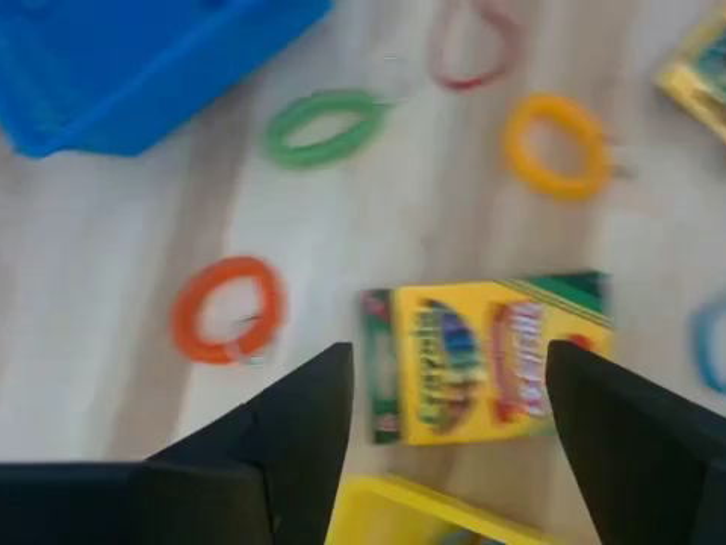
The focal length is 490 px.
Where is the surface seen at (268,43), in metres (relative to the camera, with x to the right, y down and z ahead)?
(-0.042, -0.104, 0.228)

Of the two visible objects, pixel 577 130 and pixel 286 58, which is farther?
pixel 286 58

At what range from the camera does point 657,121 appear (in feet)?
0.74

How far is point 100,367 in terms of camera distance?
24.5cm

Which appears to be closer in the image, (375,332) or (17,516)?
(17,516)

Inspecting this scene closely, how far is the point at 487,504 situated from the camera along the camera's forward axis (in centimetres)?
21.8

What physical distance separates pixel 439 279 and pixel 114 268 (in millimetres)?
157

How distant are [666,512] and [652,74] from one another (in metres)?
0.24

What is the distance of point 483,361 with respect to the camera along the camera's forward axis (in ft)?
0.71

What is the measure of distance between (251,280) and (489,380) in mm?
121

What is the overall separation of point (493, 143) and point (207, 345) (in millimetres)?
168

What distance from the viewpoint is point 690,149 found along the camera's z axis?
22.4 centimetres

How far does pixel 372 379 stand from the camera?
226mm

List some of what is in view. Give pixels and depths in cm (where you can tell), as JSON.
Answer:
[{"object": "crayon box", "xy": [487, 359], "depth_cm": 21.6}, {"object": "orange rubber band", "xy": [229, 308]}]

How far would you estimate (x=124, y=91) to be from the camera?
19.0 centimetres

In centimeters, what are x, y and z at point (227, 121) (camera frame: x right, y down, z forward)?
(-6.6, -7.4, 25.0)

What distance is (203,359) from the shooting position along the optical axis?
0.24m
